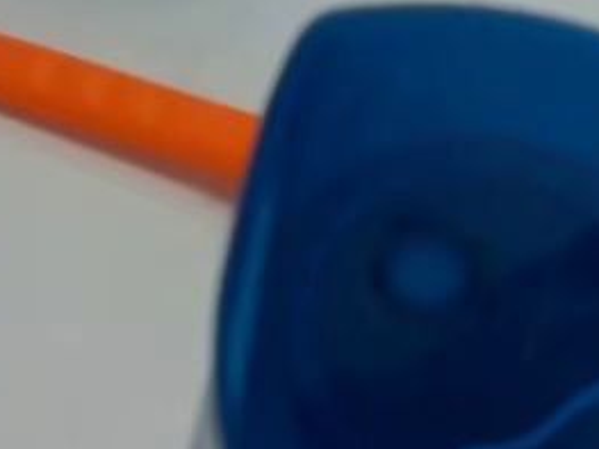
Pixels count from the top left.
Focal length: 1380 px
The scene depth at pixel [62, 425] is 245mm.
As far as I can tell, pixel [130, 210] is 273mm from the camera.
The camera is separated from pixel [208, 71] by 297mm.
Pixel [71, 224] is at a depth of 270mm.
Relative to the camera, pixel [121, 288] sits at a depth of 263mm.
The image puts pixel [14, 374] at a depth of 249mm.
